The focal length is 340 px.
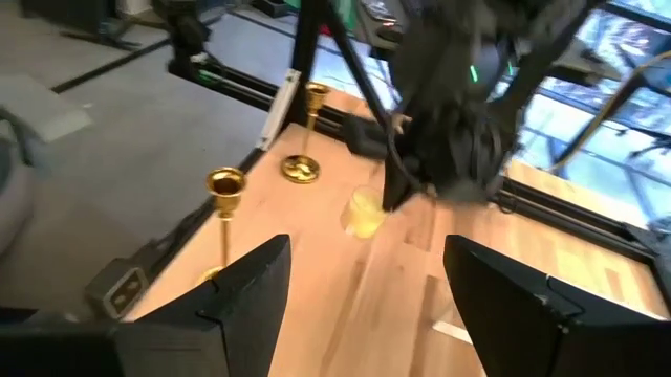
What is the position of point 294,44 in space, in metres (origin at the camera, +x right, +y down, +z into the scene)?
(-0.081, -0.246, 0.575)

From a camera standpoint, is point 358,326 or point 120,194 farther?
point 120,194

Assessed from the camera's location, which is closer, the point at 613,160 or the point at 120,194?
the point at 120,194

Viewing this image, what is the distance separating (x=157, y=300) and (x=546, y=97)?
3787 mm

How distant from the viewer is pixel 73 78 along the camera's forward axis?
1.960 m

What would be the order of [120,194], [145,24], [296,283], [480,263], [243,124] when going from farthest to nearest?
[145,24] > [243,124] > [120,194] > [296,283] > [480,263]

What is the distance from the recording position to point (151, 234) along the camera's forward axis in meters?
1.361

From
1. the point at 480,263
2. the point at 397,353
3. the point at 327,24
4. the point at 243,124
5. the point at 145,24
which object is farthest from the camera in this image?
the point at 145,24

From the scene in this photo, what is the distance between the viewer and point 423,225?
564 mm

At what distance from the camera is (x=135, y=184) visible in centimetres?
152.5

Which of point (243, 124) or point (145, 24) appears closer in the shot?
point (243, 124)

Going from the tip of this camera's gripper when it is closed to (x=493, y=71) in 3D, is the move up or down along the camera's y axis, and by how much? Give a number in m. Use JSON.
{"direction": "up", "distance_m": 0.115}

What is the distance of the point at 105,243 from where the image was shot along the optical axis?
1.294 meters

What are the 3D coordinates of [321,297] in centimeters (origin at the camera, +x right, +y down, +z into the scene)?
(-2.6, 13.9, 43.2)

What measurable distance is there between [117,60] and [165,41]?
41.7 centimetres

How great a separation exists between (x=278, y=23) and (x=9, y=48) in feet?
6.389

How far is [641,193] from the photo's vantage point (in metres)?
2.503

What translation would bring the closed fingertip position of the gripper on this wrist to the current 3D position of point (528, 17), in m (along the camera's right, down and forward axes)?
(0.129, -0.147, 0.141)

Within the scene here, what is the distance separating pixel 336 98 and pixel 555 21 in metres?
0.537

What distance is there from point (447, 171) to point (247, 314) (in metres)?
0.263

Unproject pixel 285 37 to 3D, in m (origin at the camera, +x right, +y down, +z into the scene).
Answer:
(-0.497, -1.346, 2.992)

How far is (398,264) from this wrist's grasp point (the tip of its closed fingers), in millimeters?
406

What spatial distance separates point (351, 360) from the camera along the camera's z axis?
0.387 metres

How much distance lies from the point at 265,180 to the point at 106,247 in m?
1.086

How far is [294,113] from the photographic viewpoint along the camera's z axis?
0.661 m

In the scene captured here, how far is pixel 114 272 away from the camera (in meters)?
0.339

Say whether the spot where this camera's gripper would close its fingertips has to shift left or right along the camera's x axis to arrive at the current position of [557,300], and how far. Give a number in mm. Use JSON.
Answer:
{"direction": "right", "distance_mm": 31}
